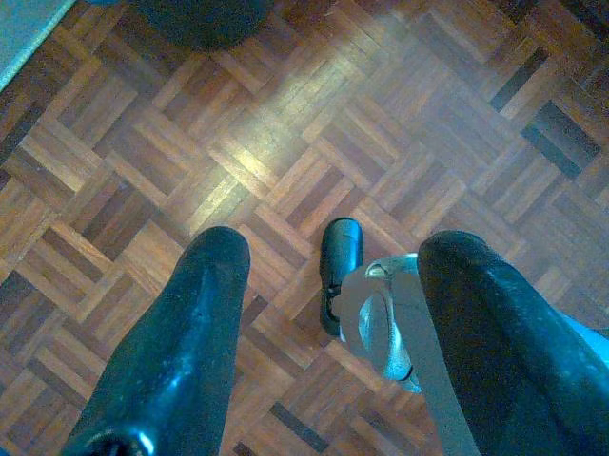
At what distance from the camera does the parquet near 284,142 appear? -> 25.9 inches
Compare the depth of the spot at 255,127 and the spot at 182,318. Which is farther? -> the spot at 255,127
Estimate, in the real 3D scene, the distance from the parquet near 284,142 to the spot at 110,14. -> 14.5 inches
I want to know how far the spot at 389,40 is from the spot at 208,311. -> 27.0 inches
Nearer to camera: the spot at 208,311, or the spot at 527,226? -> the spot at 208,311
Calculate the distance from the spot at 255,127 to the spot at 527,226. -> 19.8 inches
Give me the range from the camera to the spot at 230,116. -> 25.8 inches
